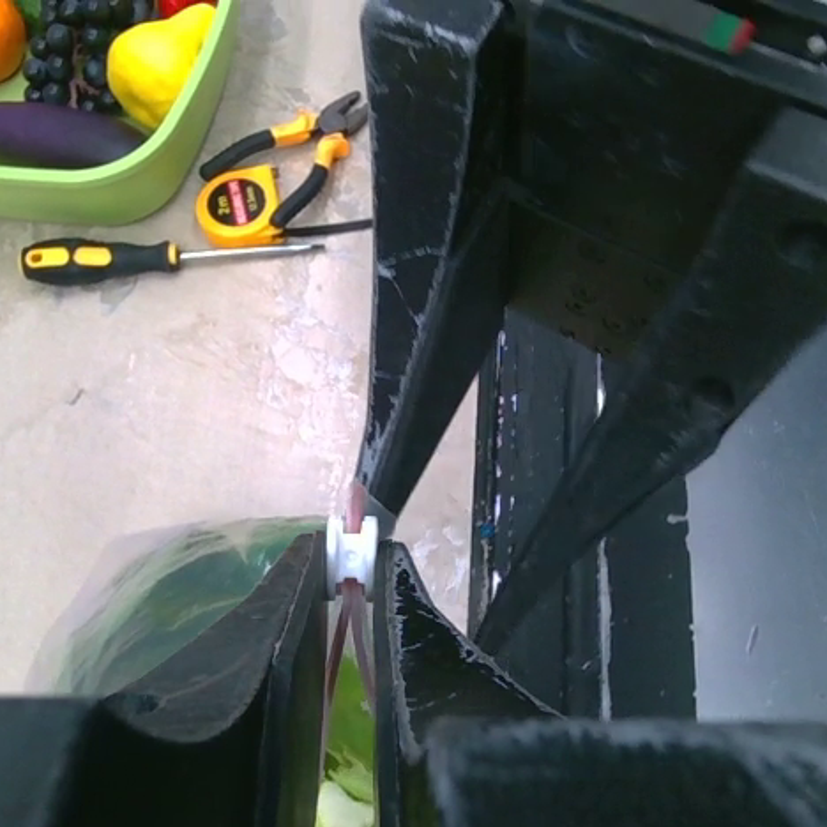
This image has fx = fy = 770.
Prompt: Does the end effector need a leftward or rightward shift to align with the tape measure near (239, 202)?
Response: left

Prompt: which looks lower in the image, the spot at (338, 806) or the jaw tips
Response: The spot at (338, 806)

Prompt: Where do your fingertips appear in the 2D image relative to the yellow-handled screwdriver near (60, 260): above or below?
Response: Below

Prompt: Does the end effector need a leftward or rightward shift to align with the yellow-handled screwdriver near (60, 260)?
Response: left

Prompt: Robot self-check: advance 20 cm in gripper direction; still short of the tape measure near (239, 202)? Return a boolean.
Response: True

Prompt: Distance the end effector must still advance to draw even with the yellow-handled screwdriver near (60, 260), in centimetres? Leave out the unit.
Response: 32.8

